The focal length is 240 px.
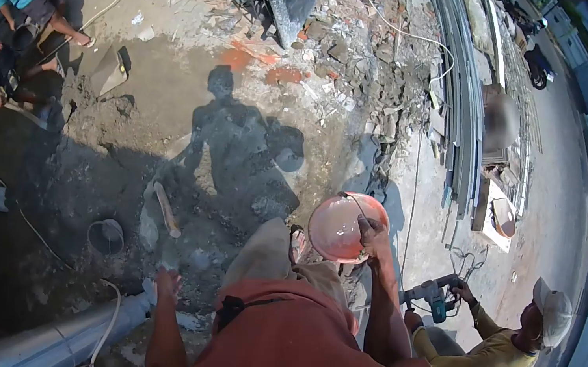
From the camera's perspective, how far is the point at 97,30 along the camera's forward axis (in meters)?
1.242

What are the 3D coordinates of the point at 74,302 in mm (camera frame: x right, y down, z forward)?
(-1540, 818, 1019)

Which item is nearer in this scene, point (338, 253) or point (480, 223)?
point (338, 253)

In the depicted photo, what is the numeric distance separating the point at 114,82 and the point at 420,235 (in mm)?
2401

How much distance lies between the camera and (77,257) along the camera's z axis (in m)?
1.110

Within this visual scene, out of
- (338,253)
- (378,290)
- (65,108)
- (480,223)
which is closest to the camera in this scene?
(378,290)

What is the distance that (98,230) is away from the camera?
3.541 ft

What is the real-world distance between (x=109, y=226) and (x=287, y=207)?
104.7cm

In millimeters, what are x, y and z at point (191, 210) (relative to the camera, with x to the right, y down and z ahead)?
(-508, 130, 1132)

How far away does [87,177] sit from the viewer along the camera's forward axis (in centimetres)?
102.5

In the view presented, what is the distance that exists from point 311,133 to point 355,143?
0.923ft

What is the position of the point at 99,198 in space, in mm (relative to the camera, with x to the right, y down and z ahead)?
(-1134, 64, 1083)

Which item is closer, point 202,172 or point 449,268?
point 202,172

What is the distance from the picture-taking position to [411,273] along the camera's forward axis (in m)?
1.480

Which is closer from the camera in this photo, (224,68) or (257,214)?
(257,214)

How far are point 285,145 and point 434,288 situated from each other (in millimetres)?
1144

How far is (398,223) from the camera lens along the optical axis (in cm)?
149.8

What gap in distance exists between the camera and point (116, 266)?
113.8cm

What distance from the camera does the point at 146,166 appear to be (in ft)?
4.221

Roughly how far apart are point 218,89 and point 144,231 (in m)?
1.028

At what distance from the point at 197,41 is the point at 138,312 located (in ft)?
5.889

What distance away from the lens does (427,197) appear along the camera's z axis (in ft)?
5.149

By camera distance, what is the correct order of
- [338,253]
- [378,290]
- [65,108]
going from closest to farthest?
[378,290], [338,253], [65,108]
